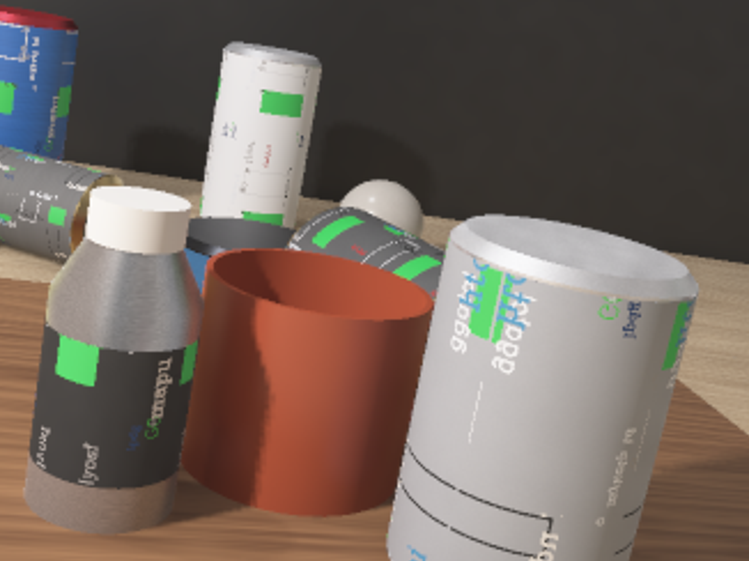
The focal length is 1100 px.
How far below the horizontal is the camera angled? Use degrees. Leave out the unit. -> 15
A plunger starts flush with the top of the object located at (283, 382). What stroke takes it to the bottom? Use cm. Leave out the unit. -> 7
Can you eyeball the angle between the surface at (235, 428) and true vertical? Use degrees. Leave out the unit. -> 0
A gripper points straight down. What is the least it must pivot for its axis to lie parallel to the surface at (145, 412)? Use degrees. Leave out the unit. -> 0
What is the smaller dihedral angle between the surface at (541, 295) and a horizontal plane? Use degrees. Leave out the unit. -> 90
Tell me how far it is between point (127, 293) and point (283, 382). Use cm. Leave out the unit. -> 6
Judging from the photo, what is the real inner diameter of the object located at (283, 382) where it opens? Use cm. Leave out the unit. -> 8
